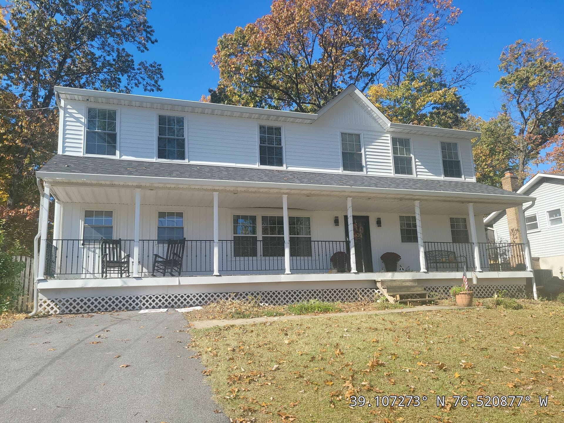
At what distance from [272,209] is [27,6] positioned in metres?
16.0

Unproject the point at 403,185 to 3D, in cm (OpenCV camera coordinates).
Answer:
(404, -87, 1424)

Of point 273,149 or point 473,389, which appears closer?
point 473,389

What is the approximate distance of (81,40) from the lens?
2209cm

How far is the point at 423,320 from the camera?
8.94m

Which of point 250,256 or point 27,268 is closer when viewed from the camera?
point 27,268

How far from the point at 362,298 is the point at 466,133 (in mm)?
8451

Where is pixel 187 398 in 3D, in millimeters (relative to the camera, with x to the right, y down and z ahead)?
(-1097, 2166, 4957)

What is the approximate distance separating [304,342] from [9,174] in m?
18.5

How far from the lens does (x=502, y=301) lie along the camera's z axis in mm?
11586

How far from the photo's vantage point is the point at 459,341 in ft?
23.8

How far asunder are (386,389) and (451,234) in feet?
40.9

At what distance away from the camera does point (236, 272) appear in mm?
13453

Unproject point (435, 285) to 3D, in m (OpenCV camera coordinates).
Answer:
(4.92, 2.38, 13.74)

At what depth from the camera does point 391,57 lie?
2688cm

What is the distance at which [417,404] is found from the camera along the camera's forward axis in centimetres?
486

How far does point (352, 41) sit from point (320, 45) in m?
2.05

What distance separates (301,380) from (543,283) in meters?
17.4

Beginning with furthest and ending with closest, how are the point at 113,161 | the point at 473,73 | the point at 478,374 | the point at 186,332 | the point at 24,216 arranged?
1. the point at 473,73
2. the point at 24,216
3. the point at 113,161
4. the point at 186,332
5. the point at 478,374

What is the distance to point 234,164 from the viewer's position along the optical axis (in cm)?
1393

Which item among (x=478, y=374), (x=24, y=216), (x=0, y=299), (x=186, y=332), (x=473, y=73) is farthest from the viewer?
(x=473, y=73)

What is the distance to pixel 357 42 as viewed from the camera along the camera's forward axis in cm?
2502

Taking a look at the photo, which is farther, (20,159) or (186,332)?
(20,159)
